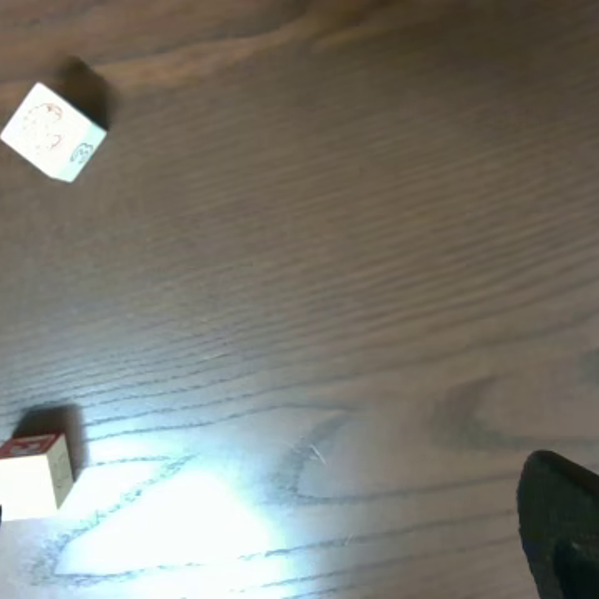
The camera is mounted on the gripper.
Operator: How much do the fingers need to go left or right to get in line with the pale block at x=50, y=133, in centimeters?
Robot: left: 8.7 centimeters
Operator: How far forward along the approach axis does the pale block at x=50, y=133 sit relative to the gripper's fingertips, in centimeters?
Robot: ~17.1 centimeters
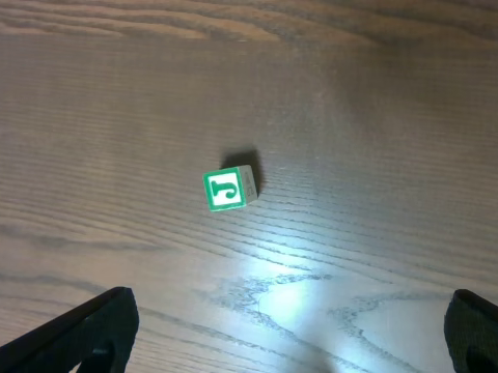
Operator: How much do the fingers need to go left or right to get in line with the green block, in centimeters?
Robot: left: 4.1 centimeters
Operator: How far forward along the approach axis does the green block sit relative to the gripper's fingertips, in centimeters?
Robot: ~15.0 centimeters
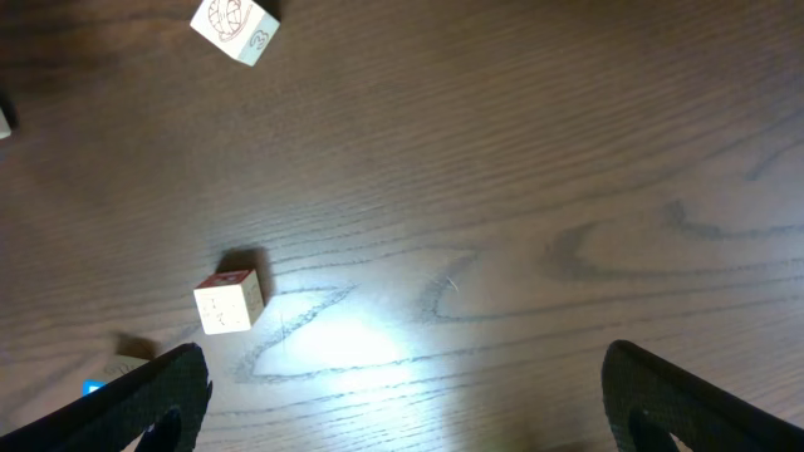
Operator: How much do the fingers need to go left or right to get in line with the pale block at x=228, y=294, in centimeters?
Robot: left: 10.3 centimeters
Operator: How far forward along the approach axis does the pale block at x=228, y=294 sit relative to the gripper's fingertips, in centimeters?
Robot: ~13.2 centimeters
